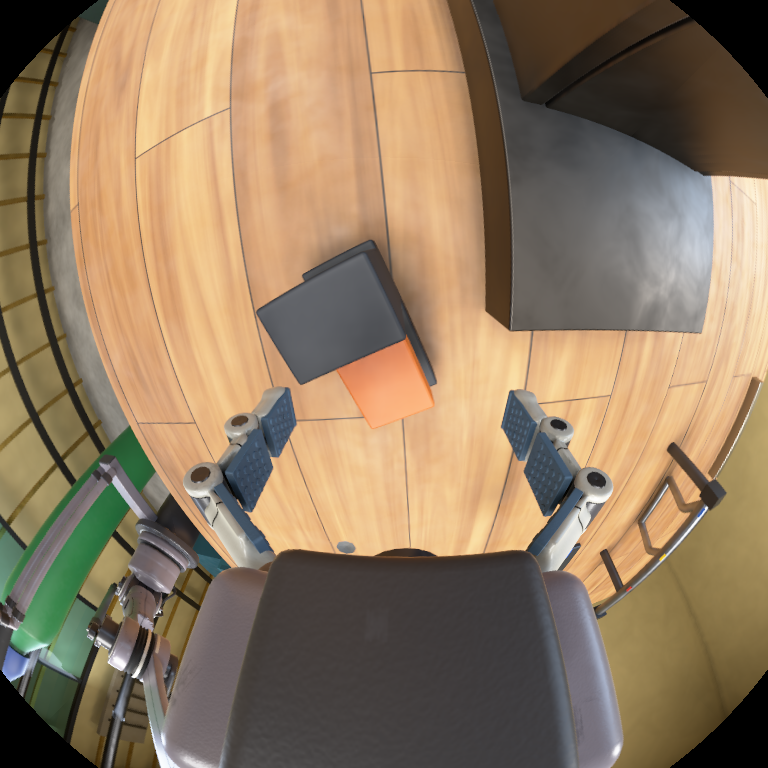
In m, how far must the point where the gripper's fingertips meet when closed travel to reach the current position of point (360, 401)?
0.062

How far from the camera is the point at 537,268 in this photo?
6.52 inches

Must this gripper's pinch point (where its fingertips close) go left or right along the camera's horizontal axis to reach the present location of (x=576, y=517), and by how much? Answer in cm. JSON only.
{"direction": "right", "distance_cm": 5.0}

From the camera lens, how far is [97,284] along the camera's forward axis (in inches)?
8.70

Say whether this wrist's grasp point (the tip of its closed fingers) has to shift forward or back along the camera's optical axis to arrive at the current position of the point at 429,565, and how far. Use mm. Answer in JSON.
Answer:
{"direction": "back", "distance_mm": 113}

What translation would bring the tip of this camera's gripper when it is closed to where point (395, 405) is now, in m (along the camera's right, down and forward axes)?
(0.000, 0.003, 0.059)

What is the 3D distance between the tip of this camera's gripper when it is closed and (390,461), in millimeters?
201

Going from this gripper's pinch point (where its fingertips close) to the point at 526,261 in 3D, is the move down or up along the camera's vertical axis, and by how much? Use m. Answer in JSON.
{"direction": "up", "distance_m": 0.093}

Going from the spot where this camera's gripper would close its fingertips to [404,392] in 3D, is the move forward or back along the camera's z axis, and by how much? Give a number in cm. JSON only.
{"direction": "forward", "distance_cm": 5.4}

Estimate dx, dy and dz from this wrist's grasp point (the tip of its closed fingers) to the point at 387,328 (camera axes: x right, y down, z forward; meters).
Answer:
(-0.006, -0.036, -0.011)

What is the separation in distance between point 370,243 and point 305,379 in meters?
0.114

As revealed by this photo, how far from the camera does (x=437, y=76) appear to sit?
0.140m

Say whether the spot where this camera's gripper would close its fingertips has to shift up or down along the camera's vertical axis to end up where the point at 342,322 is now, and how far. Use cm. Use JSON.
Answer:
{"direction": "up", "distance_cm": 3.9}

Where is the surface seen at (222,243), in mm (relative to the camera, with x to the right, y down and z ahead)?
(-148, -129, 214)

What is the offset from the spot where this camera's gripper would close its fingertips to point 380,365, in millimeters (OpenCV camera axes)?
(-10, -23, 45)

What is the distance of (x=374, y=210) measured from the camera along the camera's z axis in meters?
0.204

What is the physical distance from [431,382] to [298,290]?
15.0 cm

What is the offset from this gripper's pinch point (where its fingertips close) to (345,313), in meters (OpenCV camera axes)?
(-0.025, -0.043, -0.014)

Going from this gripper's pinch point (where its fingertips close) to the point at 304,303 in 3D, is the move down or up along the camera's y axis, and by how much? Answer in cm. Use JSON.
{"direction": "up", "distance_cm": 4.8}
